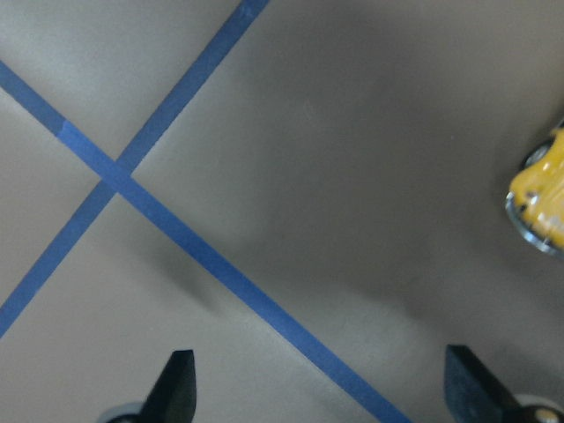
(1) How does the arm need to move the fingertips, in the gripper frame, to reach the yellow beetle car in cm? Use signs: + is right and up and forward.
Solution: 8.7, 6.3, 0.9
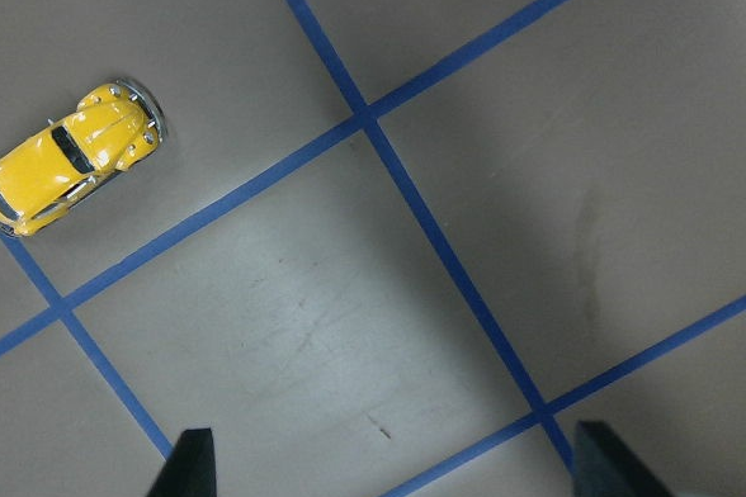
(2) How does the arm need to move the fingertips, in the gripper frame, to reach the yellow beetle car in cm? Use signs: + is right and up and forward.
Solution: -19.4, 6.3, 18.8
